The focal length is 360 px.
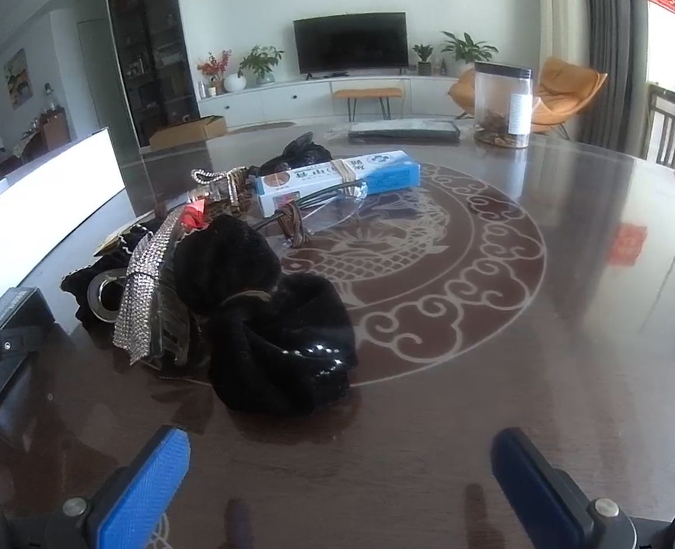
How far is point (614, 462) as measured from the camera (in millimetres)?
101

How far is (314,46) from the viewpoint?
251.4cm

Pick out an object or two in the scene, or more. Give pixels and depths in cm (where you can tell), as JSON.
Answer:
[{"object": "clear jar", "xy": [502, 106]}, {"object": "glossy round table", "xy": [595, 362], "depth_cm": 14.5}, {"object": "flat dark packet", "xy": [402, 129], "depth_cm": 47.3}]

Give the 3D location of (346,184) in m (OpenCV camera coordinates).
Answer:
(0.007, -0.075, 0.295)

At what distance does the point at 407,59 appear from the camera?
8.084 ft

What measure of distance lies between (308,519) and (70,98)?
483.3 cm

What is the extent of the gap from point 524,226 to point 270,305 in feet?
0.700

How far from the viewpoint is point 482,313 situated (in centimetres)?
18.1

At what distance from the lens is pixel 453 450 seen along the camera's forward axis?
0.121m

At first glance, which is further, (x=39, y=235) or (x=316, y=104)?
(x=316, y=104)

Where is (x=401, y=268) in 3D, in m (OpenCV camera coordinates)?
(0.039, -0.004, 0.219)

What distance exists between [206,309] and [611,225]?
33.5 cm

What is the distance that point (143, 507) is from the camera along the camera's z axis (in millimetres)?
66

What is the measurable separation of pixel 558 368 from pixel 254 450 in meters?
0.145

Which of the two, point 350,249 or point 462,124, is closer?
point 350,249

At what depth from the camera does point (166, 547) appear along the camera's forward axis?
9.3 cm

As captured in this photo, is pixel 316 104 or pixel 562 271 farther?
pixel 316 104

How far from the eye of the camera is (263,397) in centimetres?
13.0
